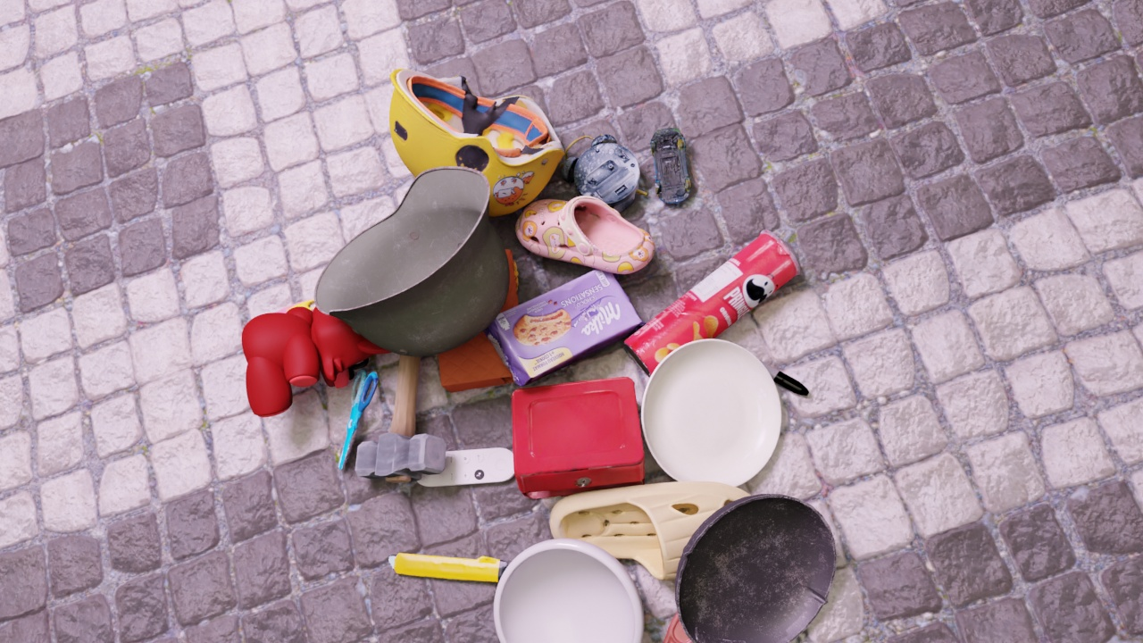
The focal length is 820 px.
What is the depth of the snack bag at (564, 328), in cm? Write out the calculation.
Endpoints: (501, 355), (627, 295)
Real size: about 17.6 cm
Apparent size = sqrt((627 - 501)^2 + (355 - 295)^2) = 140 px
Distance from the camera = focal length * real size / apparent size = 820 * 17.6 / 140 = 103.1 cm
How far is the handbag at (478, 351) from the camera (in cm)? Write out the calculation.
Endpoints: (506, 249), (495, 386)
Real size: about 18.0 cm
Apparent size = sqrt((506 - 495)^2 + (386 - 249)^2) = 137 px
Distance from the camera = focal length * real size / apparent size = 820 * 18.0 / 137 = 107.7 cm
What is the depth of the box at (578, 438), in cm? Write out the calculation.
Endpoints: (513, 437), (642, 437)
Real size: about 15.7 cm
Apparent size = 642 - 513 = 129 px
Distance from the camera = focal length * real size / apparent size = 820 * 15.7 / 129 = 99.8 cm
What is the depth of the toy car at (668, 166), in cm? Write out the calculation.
Endpoints: (665, 128), (677, 204)
Real size: about 10.5 cm
Apparent size = sqrt((677 - 665)^2 + (204 - 128)^2) = 77 px
Distance from the camera = focal length * real size / apparent size = 820 * 10.5 / 77 = 111.8 cm
